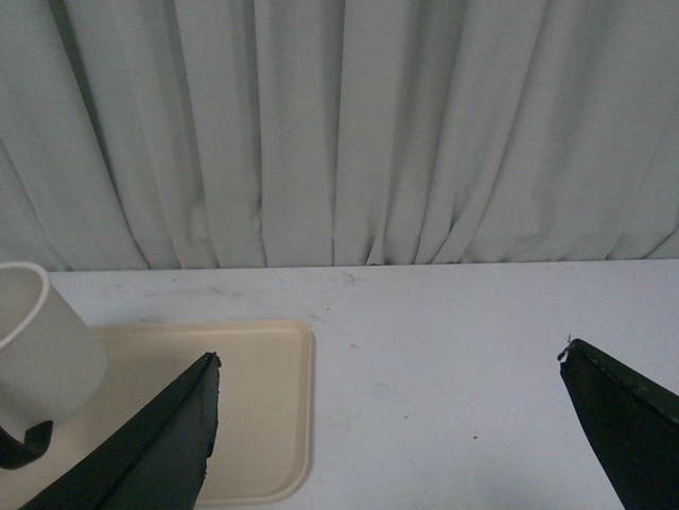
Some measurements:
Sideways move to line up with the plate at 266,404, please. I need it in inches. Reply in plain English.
Compared with the fingertips, the plate at 266,404 sits off to the side by 3.2 in left.
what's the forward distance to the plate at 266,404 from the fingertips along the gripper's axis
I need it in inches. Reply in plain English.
To be level with the plate at 266,404, the gripper must still advance 8.4 in.
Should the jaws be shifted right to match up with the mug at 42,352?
no
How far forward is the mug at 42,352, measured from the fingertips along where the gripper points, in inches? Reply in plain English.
The forward distance from the fingertips along the gripper's axis to the mug at 42,352 is 5.4 in.
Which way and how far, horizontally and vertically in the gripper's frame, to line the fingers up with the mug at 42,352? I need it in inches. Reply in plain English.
In the gripper's own frame, pointing the fingers straight at the mug at 42,352 calls for a shift of 8.2 in left and 4.9 in down.
